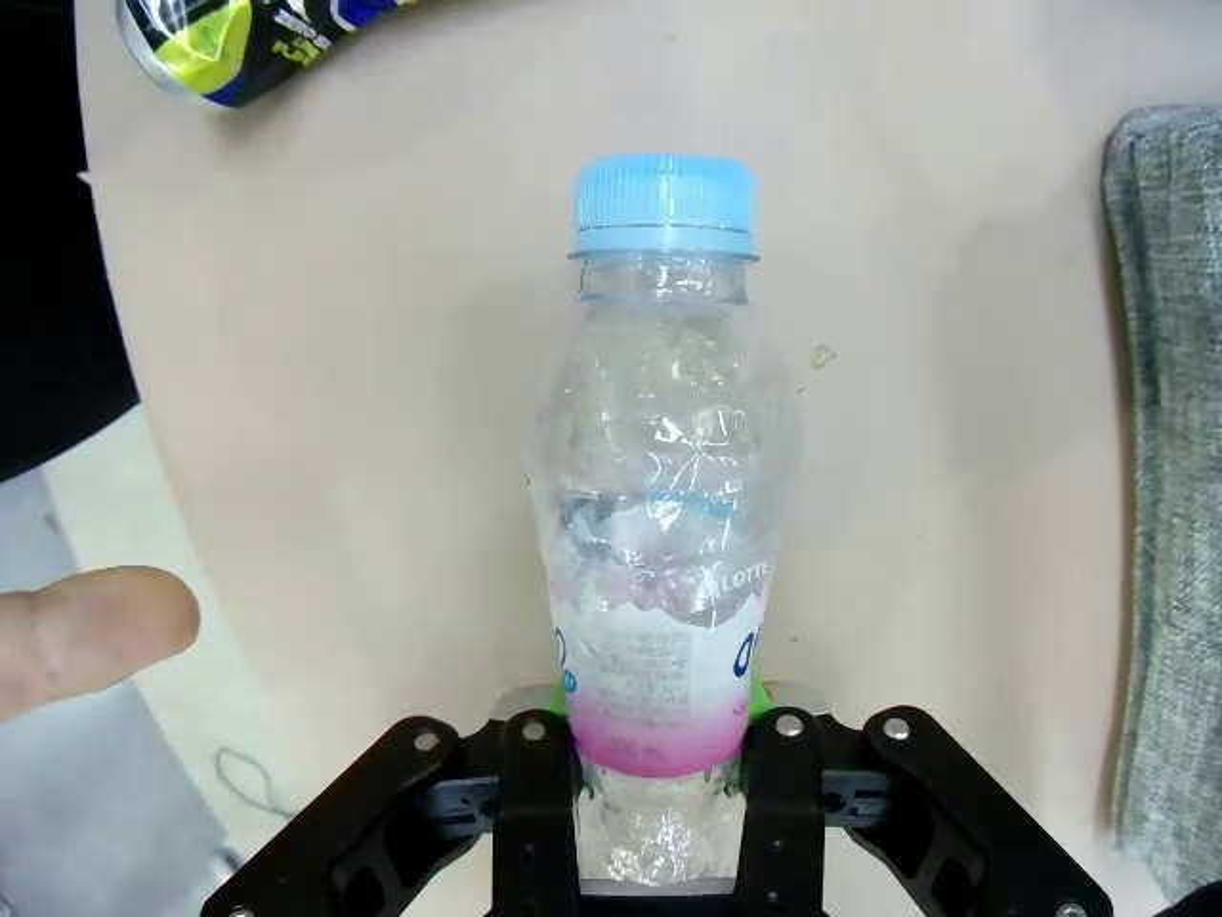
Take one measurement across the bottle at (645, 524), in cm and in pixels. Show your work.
Physical size ≈ 3.7 cm
Endpoints: (537, 510), (775, 542)
Size in the image = √((775 - 537)² + (542 - 510)²) = 240 px
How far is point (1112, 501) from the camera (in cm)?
16.8
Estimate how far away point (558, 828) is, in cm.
8.7
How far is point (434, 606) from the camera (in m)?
0.178
